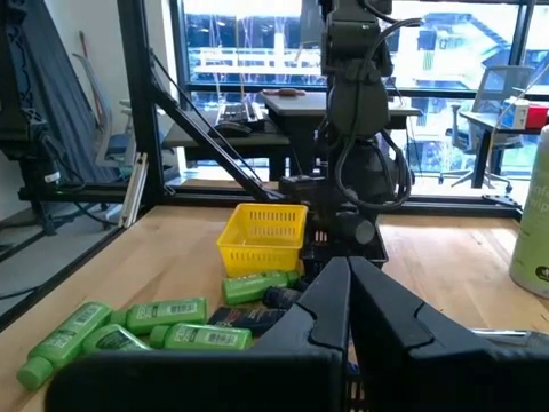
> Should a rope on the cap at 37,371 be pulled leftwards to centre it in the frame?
no
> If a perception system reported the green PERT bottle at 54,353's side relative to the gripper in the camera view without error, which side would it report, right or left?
left
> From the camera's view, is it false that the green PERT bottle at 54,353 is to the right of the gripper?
yes
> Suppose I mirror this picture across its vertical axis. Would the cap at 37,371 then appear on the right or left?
right
